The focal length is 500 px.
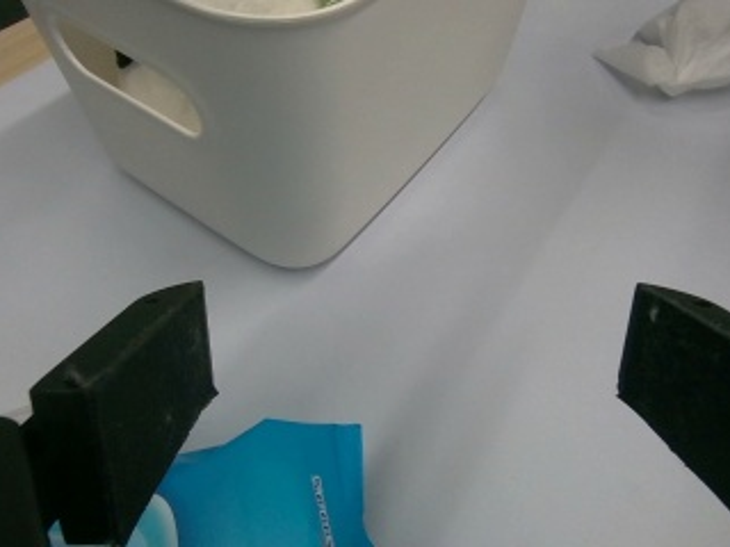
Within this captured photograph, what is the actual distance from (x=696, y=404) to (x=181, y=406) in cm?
8.6

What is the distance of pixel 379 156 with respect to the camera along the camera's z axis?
0.773ft

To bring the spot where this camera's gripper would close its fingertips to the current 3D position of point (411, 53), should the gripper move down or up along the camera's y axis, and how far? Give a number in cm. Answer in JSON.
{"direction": "up", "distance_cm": 9.7}

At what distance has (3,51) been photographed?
0.393 m

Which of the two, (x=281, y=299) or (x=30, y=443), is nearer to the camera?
(x=30, y=443)

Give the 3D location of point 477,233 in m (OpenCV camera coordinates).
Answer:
(0.067, -0.024, 0.292)

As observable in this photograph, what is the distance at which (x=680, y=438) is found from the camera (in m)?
0.083

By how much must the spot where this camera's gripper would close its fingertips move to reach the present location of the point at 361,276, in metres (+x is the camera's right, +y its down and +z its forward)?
(-0.013, -0.006, 0.157)

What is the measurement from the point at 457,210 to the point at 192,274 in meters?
0.157

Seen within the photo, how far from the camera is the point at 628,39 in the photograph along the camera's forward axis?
0.416 meters

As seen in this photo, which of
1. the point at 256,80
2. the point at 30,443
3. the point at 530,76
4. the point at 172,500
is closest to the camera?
the point at 30,443

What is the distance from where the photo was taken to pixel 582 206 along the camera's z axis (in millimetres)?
308

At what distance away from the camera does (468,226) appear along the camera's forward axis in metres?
0.294

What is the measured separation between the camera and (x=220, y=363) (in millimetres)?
239

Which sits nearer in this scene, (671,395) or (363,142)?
(671,395)

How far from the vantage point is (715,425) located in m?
0.076

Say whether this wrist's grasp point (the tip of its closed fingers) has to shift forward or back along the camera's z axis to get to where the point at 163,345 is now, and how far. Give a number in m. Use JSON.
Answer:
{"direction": "back", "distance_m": 0.034}

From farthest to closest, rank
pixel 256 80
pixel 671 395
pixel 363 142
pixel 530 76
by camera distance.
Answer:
pixel 530 76
pixel 363 142
pixel 256 80
pixel 671 395

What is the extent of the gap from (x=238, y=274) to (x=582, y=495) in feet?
0.645

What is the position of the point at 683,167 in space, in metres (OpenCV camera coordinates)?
(0.217, -0.072, 0.332)

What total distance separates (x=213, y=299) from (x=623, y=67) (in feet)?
1.146

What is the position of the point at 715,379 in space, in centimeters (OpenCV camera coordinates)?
(5.4, 1.6, 7.5)

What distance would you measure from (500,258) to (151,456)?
237mm

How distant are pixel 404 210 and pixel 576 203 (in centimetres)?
10.9

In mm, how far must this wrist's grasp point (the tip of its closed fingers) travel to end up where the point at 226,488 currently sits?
82

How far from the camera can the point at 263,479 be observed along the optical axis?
5.96 inches

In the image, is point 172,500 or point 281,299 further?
point 281,299
